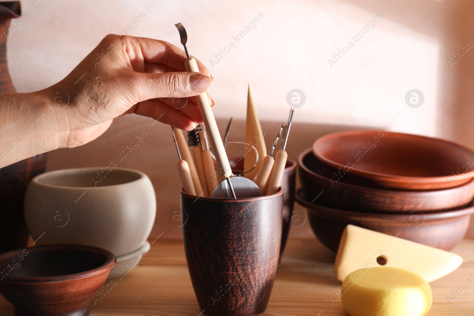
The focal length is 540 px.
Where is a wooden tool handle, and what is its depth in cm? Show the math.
Location: (211, 126)
Endpoints: (189, 57), (227, 177)
Span in pixels = sqrt((227 - 189)^2 + (177 - 57)^2) = 126 px
Physical span ≈ 12.3 cm
Distance = focal length * physical span / span in pixels = 540 * 12.3 / 126 = 52.7 cm
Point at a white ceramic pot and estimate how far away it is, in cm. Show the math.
Location: (91, 208)
Endpoints: (25, 206), (155, 210)
Span in pixels = sqrt((155 - 25)^2 + (210 - 206)^2) = 130 px
Physical span ≈ 14.9 cm
Distance = focal length * physical span / span in pixels = 540 * 14.9 / 130 = 61.9 cm
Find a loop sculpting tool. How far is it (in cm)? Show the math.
Location: (215, 141)
Endpoints: (176, 24), (237, 196)
Span in pixels = sqrt((237 - 176)^2 + (196 - 24)^2) = 182 px
Physical span ≈ 18.0 cm
Distance = focal length * physical span / span in pixels = 540 * 18.0 / 182 = 53.4 cm
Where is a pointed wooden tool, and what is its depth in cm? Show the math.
Location: (253, 138)
Endpoints: (249, 83), (254, 176)
Span in pixels = sqrt((254 - 249)^2 + (176 - 83)^2) = 93 px
Physical span ≈ 11.1 cm
Distance = focal length * physical span / span in pixels = 540 * 11.1 / 93 = 64.5 cm
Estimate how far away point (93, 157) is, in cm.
78.9
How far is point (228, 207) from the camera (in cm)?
51.8
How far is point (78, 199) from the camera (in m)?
0.60
